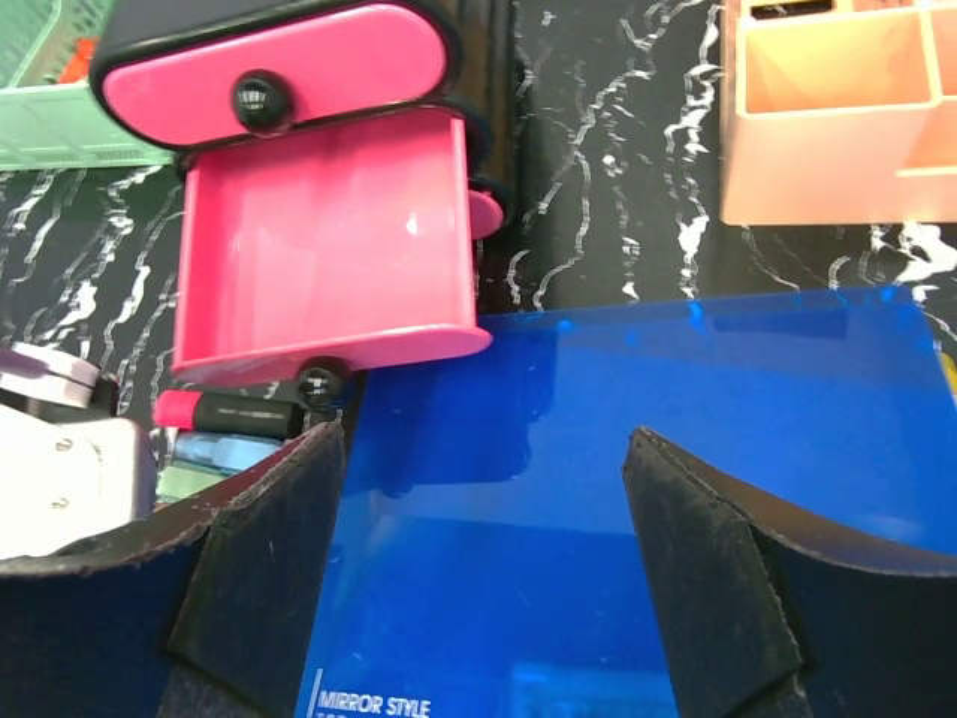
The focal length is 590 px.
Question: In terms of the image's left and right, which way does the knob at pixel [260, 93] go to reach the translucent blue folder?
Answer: Right

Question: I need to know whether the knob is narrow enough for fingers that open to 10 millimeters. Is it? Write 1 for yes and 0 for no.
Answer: 0

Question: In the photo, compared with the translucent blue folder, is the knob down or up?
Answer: Up

